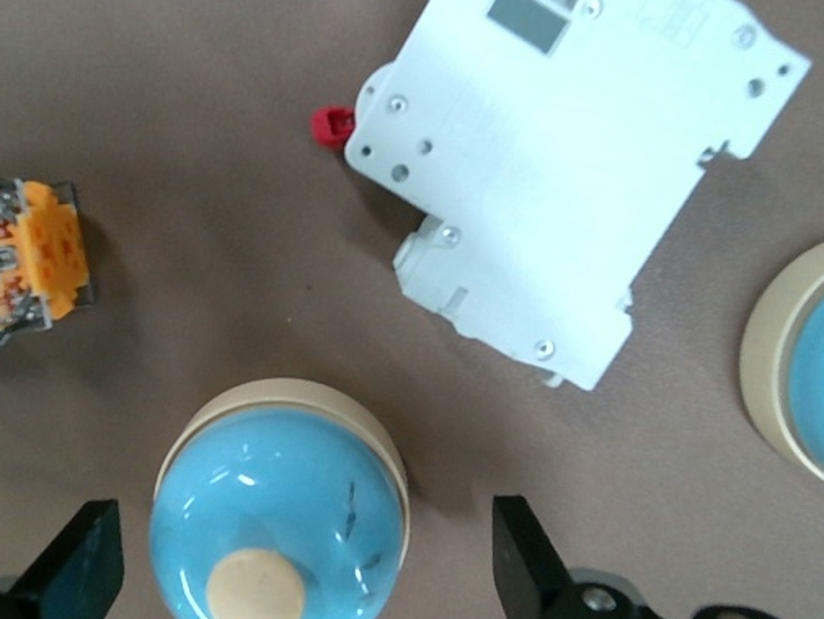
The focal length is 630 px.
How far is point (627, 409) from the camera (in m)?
0.159
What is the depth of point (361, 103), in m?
0.118
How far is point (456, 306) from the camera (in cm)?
12.2
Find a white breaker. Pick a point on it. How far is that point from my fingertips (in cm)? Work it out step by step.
Where the fingertips would meet: pixel (306, 508), depth ≈ 16.4 cm
White breaker: pixel (552, 128), depth ≈ 11.6 cm
Forward = object depth − fingertip depth = 11.6 − 16.4 = -4.8 cm
Right of the fingertips ≈ 4.9 cm
Down from the fingertips ≈ -8.8 cm
Straight-line distance = √(forward² + right² + down²) = √((-4.8)² + 4.9² + (-8.8)²) = 11.2 cm
